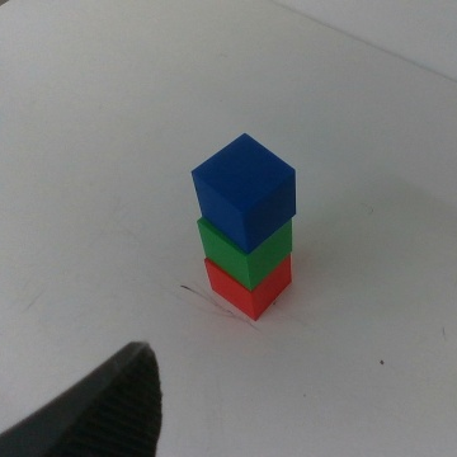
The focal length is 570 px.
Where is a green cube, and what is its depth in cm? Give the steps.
Location: (248, 267)
Edges: (205, 253), (286, 255)
Apparent size = √((286 − 205)² + (255 − 253)²) = 81 px
Real size ≈ 6.3 cm
Distance from the camera = focal length × real size ÷ apparent size = 570 × 6.3 ÷ 81 = 44.3 cm
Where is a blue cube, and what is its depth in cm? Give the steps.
Location: (243, 178)
Edges: (217, 154), (277, 227)
Apparent size = √((277 − 217)² + (227 − 154)²) = 94 px
Real size ≈ 6.7 cm
Distance from the camera = focal length × real size ÷ apparent size = 570 × 6.7 ÷ 94 = 40.6 cm
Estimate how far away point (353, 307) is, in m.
0.500
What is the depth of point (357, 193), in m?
0.568
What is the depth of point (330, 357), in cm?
47.4
